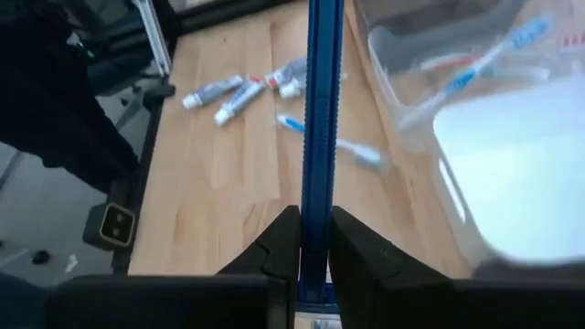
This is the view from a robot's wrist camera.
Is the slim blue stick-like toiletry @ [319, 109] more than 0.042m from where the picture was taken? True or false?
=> True.
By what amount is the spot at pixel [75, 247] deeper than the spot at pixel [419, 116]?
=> 1.047m.
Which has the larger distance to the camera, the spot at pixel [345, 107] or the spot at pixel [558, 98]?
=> The spot at pixel [345, 107].
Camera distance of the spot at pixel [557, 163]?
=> 0.212m.
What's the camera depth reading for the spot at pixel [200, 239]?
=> 0.339m.
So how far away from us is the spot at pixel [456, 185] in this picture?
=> 0.222m.
